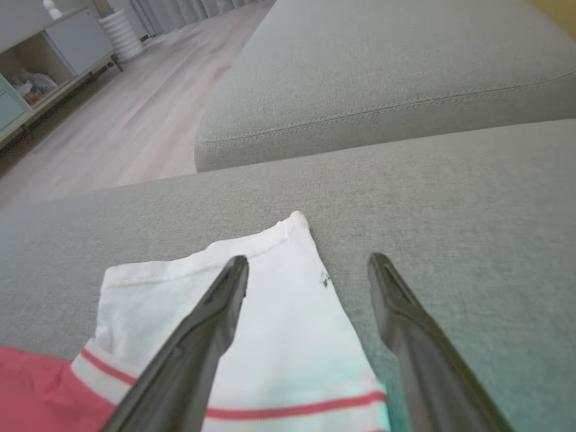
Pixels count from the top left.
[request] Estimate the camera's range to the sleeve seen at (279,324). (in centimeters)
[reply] 14.6 centimeters.
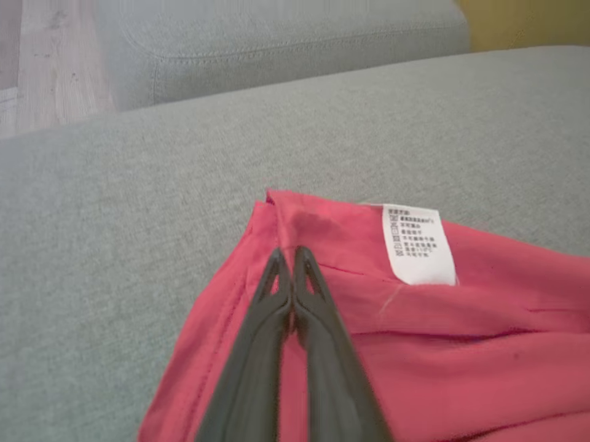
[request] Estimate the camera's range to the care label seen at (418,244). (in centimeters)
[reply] 13.5 centimeters.
